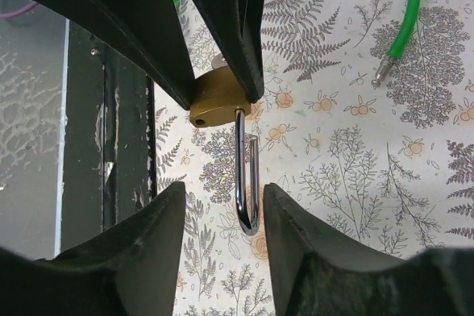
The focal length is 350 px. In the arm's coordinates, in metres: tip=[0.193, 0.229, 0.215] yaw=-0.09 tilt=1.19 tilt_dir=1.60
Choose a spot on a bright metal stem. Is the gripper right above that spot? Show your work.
Bright metal stem: at (249, 222)
Going straight down, the gripper lands at: (287, 226)
Offset right in the picture ≈ 0.010 m (measured in the arm's xy plane; from this camera angle, the point appears left of the landing spot)
Offset up in the picture ≈ -0.013 m
Picture right, in the arm's axes = (cos(yaw), sin(yaw)) = (cos(-0.09), sin(-0.09)) = (0.996, -0.090)
Picture up, in the arm's axes = (-sin(yaw), cos(yaw)) = (0.090, 0.996)
Move = offset right · picture right + offset up · picture up = 0.010 · (0.996, -0.090) + (-0.013) · (0.090, 0.996) = (0.009, -0.014) m
Target = tip + move = (0.193, 0.229) + (0.009, -0.014) = (0.202, 0.215) m
Distance to move = √(0.009² + (-0.014)²) = 0.017 m
Lined up (within 0.02 m)? 0.017 < 0.02, so yes
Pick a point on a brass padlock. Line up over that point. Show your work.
Brass padlock: at (221, 99)
Going straight down, the gripper lands at: (287, 226)
Offset right in the picture ≈ -0.002 m
Offset up in the picture ≈ 0.043 m
Picture right, in the arm's axes = (cos(yaw), sin(yaw)) = (cos(-0.09), sin(-0.09)) = (0.996, -0.090)
Picture up, in the arm's axes = (-sin(yaw), cos(yaw)) = (0.090, 0.996)
Move = offset right · picture right + offset up · picture up = -0.002 · (0.996, -0.090) + 0.043 · (0.090, 0.996) = (0.002, 0.043) m
Target = tip + move = (0.193, 0.229) + (0.002, 0.043) = (0.195, 0.272) m
Distance to move = √(0.002² + 0.043²) = 0.043 m
Lined up before the move (within 0.02 m)? 0.043 ≥ 0.02, so no
